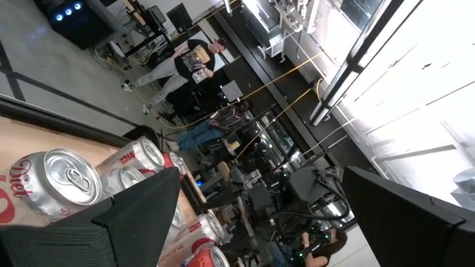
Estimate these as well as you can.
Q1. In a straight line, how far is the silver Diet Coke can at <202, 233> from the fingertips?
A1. 379 millimetres

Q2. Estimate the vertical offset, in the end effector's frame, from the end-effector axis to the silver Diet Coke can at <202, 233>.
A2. 266 millimetres down

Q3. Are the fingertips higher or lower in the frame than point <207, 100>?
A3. lower

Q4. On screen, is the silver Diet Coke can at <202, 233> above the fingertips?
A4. no

